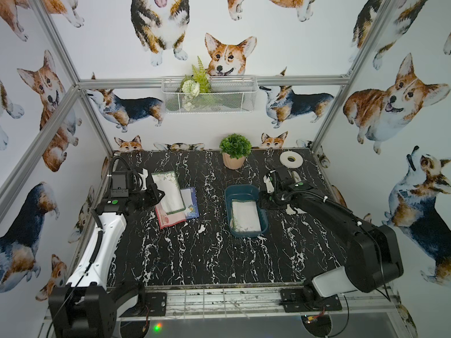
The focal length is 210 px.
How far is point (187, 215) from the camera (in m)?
0.975
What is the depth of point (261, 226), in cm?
91.5
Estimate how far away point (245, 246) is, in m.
0.887
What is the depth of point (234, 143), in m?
1.020
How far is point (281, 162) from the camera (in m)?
1.182
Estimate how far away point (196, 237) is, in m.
0.914
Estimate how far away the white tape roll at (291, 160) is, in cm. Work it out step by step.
Endpoints: (279, 160), (303, 160)
Physical span ~ 13.3 cm
Apparent span = 303 - 279 = 24 px
Depth = focal length * physical span / apparent span = 210 * 13.3 / 24 = 116.4 cm
